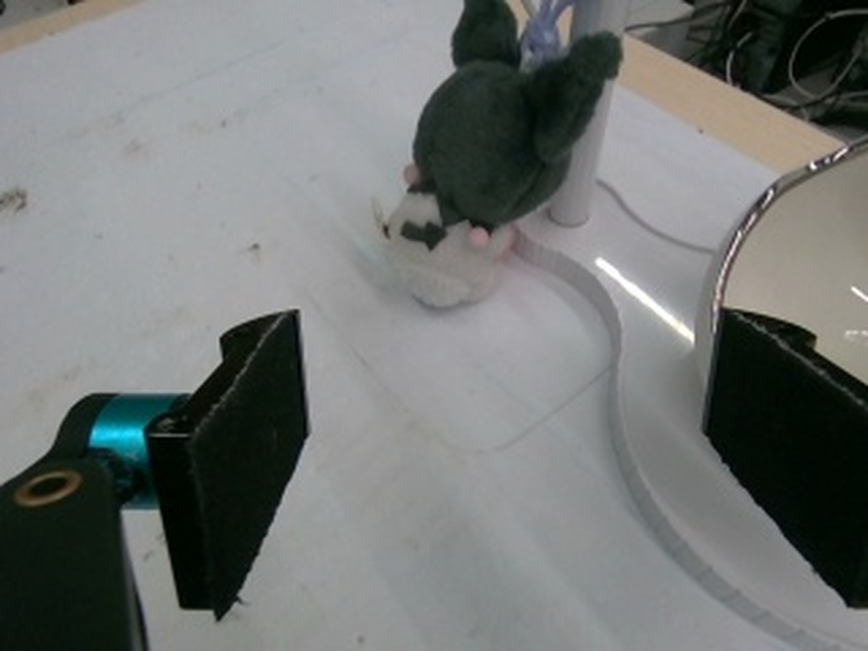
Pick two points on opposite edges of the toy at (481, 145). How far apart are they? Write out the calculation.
True size ≈ 5.9 cm
Opposite edges: (418, 120), (562, 177)
Size in the image = √((562 − 418)² + (177 − 120)²) = 155 px
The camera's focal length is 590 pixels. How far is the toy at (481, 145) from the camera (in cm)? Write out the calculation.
Distance from the camera = focal length × true size ÷ size in the image = 590 × 5.9 ÷ 155 = 22.5 cm
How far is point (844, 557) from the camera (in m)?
0.076
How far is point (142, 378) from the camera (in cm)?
25.9
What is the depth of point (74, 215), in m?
0.324
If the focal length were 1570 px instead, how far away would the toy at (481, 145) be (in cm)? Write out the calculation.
Distance from the camera = focal length × true size ÷ size in the image = 1570 × 5.9 ÷ 155 = 59.8 cm
